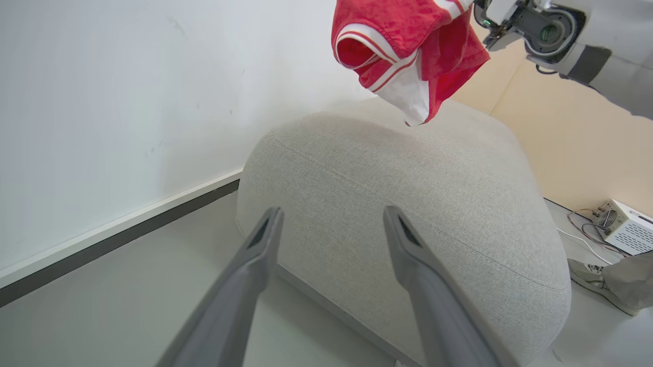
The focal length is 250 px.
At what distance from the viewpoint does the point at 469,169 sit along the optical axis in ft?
1.410

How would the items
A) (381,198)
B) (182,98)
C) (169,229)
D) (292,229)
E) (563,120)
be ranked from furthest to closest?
(563,120) > (169,229) > (182,98) > (292,229) > (381,198)

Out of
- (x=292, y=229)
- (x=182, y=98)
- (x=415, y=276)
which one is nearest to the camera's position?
(x=415, y=276)

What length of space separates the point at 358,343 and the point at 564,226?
1255 mm

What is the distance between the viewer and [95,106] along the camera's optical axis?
37.3 cm

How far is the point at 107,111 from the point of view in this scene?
1.287 ft

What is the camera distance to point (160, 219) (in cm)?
58.6

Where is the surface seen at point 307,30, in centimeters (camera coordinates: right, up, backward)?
(-5.8, 47.0, -69.4)

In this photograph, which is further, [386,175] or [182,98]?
[182,98]

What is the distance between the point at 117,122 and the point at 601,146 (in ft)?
5.775

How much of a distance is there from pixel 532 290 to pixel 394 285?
0.564 feet

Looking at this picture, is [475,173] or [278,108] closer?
[475,173]

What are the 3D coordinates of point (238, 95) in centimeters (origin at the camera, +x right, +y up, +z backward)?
(-22.1, 24.7, -60.9)

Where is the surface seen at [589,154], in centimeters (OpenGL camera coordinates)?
(123.4, 19.2, -110.4)

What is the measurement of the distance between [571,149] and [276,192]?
1.478 metres

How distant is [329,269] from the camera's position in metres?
0.407

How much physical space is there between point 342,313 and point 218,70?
0.560 metres

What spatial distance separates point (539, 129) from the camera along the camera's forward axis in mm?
1188

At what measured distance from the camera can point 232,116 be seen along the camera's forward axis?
2.064ft

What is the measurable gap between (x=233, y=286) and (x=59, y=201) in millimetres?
531

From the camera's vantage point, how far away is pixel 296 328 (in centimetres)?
49.6

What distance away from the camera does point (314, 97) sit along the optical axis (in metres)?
0.894

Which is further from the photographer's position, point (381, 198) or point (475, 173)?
point (475, 173)
